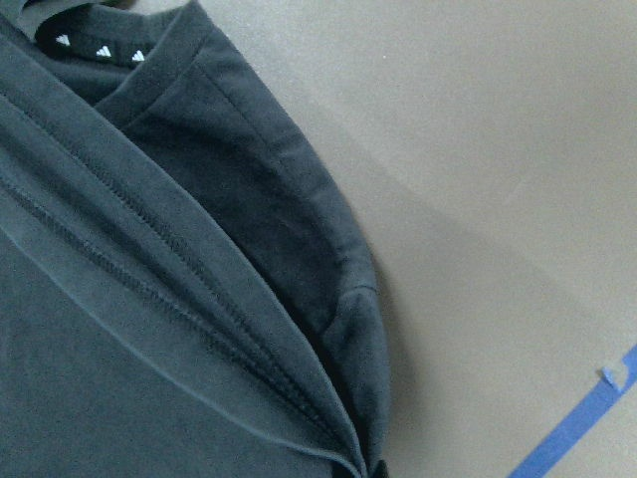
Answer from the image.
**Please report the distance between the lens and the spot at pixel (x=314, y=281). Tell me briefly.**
Around 20.8 centimeters.

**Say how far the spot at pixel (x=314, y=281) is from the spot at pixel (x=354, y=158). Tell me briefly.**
Around 5.8 centimeters.

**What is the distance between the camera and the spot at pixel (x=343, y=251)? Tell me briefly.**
Close to 20.8 centimeters.

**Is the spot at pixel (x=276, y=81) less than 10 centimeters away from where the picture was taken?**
No

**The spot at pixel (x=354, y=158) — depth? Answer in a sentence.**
It's 20.1 centimeters away.

